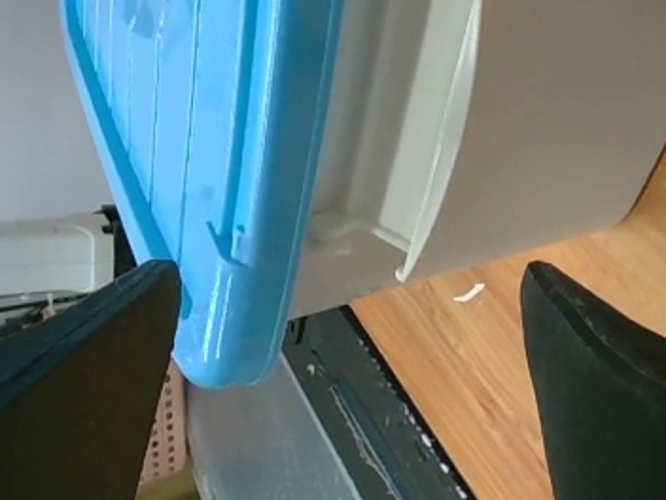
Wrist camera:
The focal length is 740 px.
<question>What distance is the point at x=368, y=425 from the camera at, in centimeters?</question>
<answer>56.8</answer>
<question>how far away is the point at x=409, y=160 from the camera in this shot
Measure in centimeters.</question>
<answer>18.7</answer>
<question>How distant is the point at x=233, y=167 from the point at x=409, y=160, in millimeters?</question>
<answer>45</answer>
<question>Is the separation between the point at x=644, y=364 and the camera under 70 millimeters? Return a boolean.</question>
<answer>False</answer>
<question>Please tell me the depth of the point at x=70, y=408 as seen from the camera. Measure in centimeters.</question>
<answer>10.1</answer>
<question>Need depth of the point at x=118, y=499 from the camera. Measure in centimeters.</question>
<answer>12.0</answer>
